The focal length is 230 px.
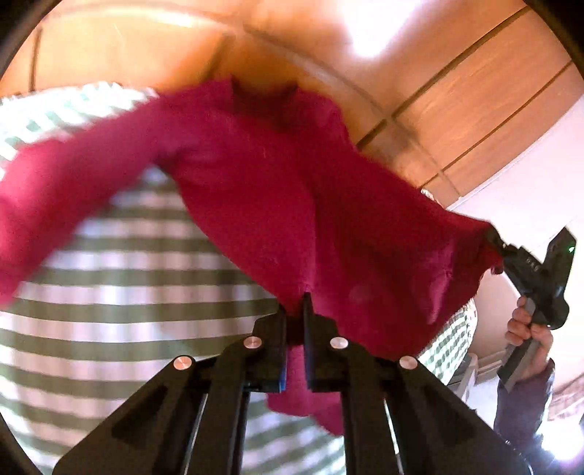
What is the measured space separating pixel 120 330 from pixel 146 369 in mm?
34

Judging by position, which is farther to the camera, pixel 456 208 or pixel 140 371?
pixel 456 208

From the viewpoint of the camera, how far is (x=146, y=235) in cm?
16.4

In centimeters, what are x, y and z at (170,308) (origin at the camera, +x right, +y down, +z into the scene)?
(-9.3, 5.1, 15.2)

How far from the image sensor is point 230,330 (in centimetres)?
17.5

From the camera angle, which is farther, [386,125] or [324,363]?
[386,125]

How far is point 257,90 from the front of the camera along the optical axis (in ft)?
1.08

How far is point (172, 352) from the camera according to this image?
5.39 inches

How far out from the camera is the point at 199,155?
0.21 meters

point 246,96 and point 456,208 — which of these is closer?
point 246,96

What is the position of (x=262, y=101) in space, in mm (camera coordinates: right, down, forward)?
(-47, -244, 325)

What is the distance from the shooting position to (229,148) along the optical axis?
0.731 ft

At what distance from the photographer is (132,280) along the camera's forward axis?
0.465 ft

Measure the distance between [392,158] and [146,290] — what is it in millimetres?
627

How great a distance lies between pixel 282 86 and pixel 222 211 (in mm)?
302

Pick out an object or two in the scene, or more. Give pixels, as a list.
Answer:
- dark red long-sleeved sweater (292, 204)
- white wall (529, 175)

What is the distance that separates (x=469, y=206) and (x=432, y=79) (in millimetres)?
796

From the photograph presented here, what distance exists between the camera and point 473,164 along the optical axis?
1.906ft
